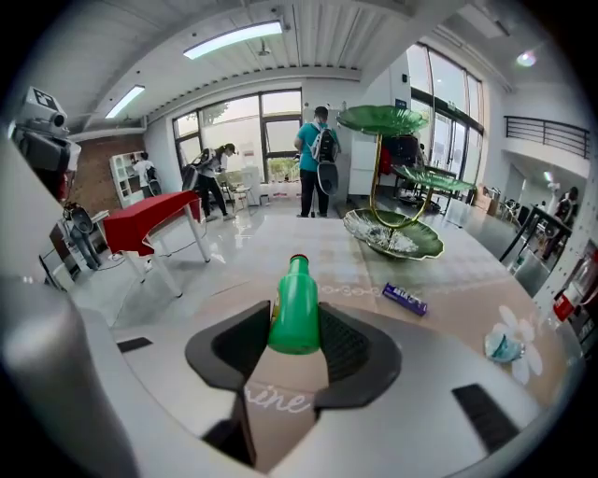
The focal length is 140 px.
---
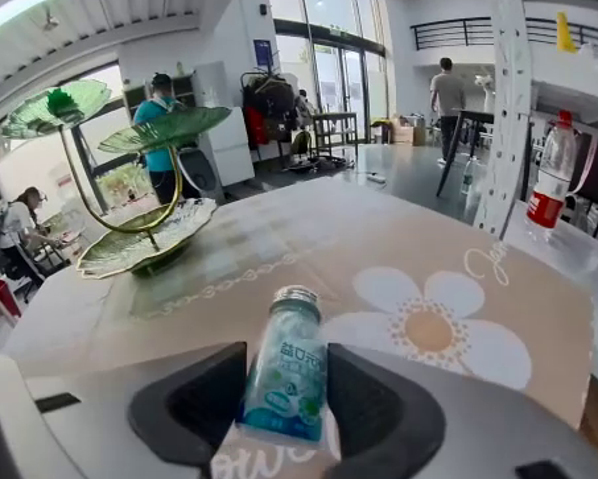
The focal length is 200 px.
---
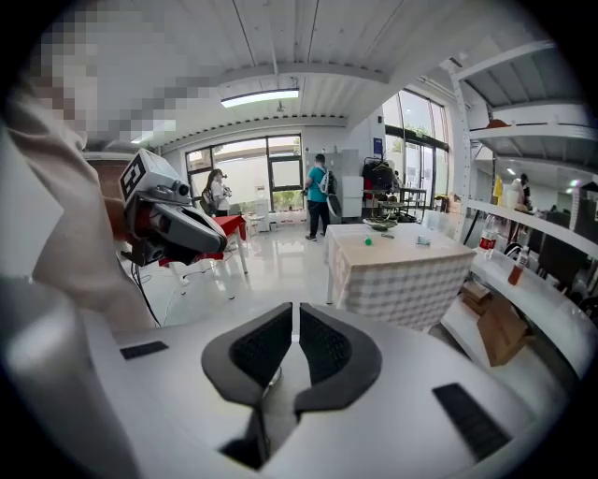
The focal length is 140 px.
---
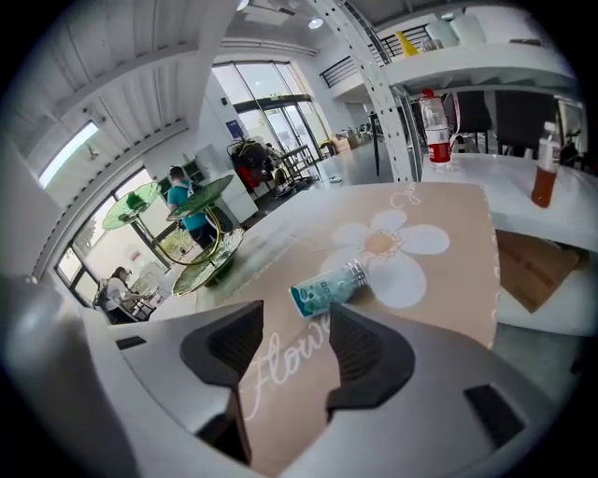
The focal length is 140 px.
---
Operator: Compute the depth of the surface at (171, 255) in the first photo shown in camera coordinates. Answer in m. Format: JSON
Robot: {"value_m": 1.52}
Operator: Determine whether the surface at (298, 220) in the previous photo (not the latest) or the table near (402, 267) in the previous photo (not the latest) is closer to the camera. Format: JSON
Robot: {"value": "table near (402, 267) in the previous photo (not the latest)"}
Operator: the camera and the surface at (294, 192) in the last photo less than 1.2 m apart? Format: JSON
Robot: {"value": false}
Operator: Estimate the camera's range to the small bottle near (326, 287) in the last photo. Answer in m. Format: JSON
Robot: {"value_m": 0.14}
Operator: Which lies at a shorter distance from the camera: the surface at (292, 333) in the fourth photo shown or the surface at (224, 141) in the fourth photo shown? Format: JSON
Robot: {"value": "surface at (292, 333) in the fourth photo shown"}
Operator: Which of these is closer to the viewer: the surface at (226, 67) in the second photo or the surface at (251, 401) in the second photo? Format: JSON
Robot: {"value": "surface at (251, 401) in the second photo"}
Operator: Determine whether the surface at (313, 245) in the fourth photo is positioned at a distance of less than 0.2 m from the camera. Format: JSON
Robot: {"value": false}
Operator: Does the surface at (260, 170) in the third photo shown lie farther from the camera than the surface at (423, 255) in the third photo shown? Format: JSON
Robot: {"value": true}
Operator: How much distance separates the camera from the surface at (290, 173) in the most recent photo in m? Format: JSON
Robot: {"value_m": 3.51}
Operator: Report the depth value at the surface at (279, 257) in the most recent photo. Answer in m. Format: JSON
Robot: {"value_m": 0.27}
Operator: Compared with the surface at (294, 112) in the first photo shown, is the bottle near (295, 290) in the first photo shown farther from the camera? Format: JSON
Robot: {"value": false}
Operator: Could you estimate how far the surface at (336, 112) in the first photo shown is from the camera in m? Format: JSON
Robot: {"value_m": 1.99}
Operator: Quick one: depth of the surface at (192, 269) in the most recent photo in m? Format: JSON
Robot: {"value_m": 0.36}
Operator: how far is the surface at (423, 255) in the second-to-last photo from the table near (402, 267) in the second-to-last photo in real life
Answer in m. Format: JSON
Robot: {"value_m": 0.16}
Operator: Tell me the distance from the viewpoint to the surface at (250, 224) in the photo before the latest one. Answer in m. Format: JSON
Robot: {"value_m": 3.50}
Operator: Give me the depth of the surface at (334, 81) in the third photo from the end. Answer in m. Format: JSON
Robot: {"value_m": 3.77}
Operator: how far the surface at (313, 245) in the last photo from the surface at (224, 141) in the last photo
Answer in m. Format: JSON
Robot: {"value_m": 3.68}
